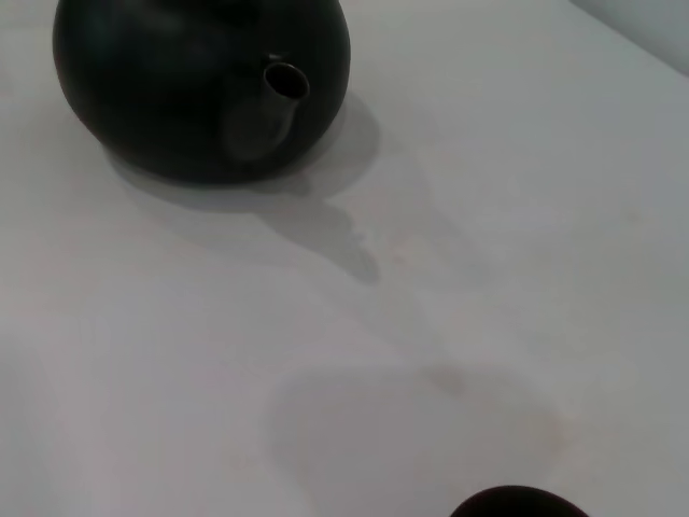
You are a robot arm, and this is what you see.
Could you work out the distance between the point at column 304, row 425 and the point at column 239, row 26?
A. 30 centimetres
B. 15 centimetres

B

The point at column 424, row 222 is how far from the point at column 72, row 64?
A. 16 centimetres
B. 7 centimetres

A

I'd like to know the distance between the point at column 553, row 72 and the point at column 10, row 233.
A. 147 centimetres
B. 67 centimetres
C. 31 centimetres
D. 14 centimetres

C

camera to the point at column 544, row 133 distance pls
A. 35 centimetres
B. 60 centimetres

A

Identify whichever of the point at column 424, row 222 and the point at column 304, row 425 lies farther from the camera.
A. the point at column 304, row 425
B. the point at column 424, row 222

B

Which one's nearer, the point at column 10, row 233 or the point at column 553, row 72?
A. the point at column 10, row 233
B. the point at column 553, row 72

A

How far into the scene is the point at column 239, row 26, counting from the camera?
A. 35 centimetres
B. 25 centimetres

B

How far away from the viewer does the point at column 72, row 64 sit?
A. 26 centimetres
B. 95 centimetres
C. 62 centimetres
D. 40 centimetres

A

